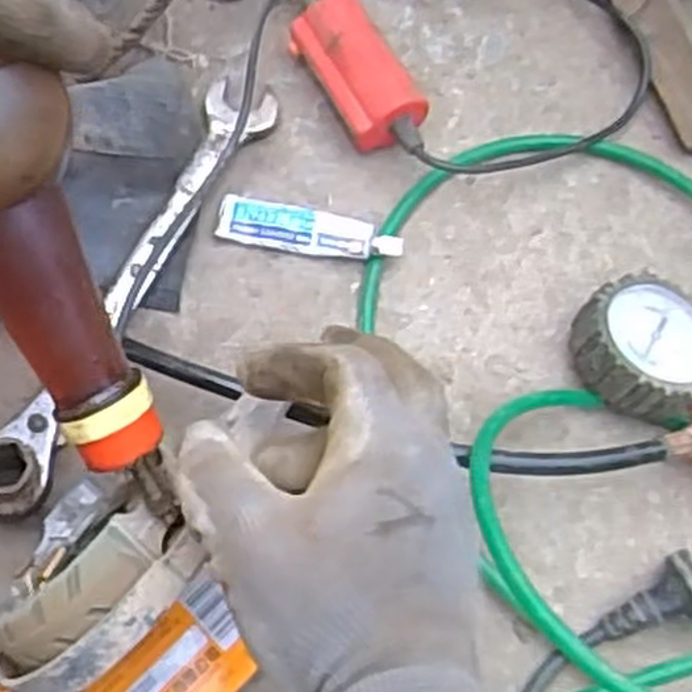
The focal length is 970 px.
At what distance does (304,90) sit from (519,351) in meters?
0.196

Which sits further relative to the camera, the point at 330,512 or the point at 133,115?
the point at 133,115

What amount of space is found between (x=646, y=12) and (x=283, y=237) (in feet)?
0.883

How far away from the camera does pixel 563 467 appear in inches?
18.54

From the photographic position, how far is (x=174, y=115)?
0.521m

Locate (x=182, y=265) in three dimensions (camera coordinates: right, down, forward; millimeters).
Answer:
(-87, -43, 508)

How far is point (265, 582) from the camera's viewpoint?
294mm

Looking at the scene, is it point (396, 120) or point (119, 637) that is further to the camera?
point (396, 120)

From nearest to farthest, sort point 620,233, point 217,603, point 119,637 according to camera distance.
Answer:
point 119,637 → point 217,603 → point 620,233

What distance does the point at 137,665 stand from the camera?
440 mm

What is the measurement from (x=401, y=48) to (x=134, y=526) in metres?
0.360

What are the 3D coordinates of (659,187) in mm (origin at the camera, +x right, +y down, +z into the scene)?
(183, -94, 587)

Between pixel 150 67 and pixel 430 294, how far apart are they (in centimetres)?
20.5

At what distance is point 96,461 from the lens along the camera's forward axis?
0.336 metres

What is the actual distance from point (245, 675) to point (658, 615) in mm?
199

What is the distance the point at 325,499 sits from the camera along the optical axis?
1.007 ft

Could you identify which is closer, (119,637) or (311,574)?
(311,574)

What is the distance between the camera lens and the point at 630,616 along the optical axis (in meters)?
0.494

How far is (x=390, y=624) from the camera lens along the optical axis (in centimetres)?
29.0

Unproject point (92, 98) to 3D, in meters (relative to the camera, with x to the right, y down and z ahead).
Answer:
(-0.133, -0.131, 0.493)

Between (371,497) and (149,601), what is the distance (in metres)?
0.094

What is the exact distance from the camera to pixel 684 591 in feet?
1.590

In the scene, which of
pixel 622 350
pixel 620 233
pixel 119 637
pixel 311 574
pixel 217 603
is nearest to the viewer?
pixel 311 574
